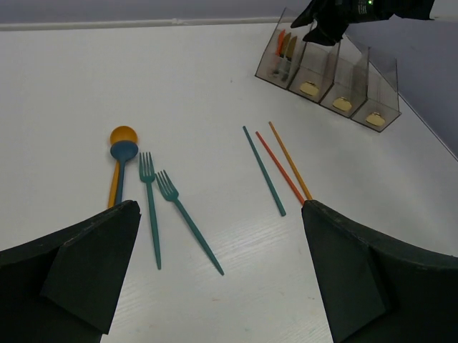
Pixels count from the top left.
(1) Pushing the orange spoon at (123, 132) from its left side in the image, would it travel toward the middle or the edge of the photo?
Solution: the middle
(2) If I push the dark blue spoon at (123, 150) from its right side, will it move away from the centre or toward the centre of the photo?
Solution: away from the centre
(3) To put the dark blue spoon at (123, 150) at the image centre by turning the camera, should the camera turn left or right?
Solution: left
